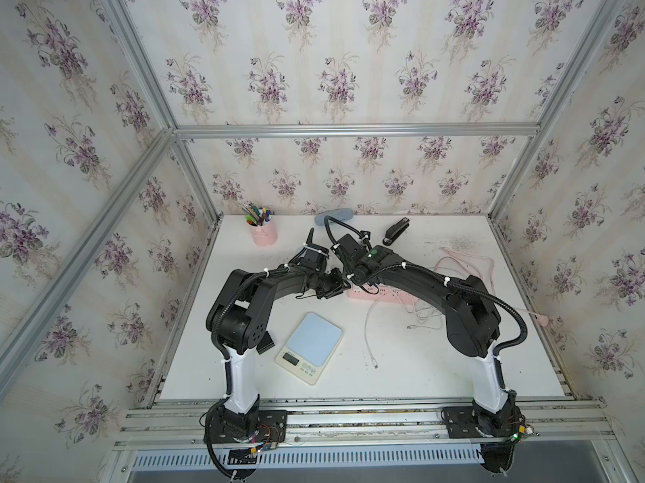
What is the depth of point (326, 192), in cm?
118.0
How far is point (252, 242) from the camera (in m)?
1.125
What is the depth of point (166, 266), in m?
0.943
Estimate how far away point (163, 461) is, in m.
0.696
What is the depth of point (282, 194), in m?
1.182
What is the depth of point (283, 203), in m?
1.207
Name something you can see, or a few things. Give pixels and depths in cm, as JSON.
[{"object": "blue cream kitchen scale", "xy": [306, 354], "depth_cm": 83.5}, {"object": "aluminium mounting rail", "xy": [314, 423], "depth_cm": 75.5}, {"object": "pink metal pen bucket", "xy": [266, 234], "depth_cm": 105.2}, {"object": "black stapler", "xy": [397, 229], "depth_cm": 112.4}]
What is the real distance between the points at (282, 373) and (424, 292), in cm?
50.6
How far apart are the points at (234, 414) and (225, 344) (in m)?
0.189
